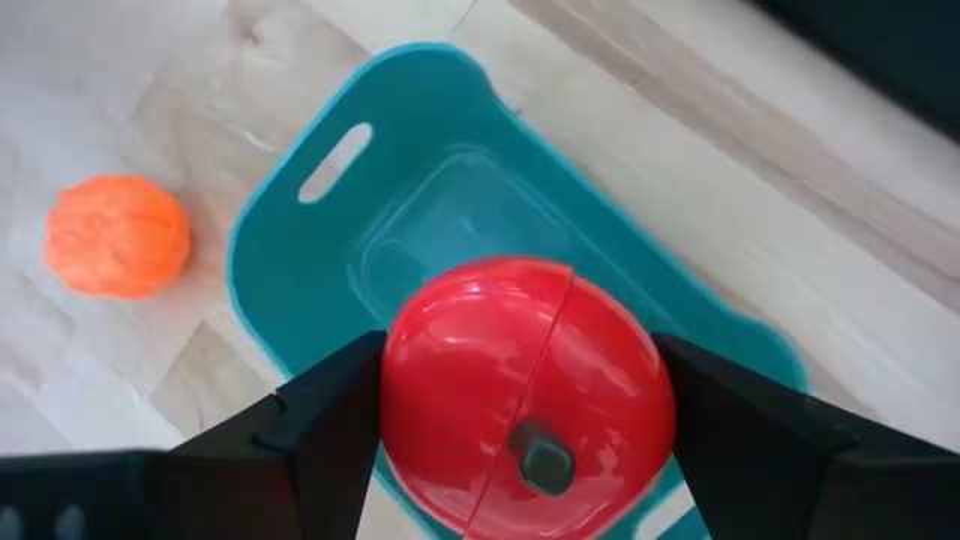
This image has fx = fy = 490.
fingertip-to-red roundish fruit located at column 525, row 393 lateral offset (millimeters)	4 to the left
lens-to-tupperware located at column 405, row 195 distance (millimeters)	187
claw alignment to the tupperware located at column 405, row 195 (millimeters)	41 to the left, 20 up
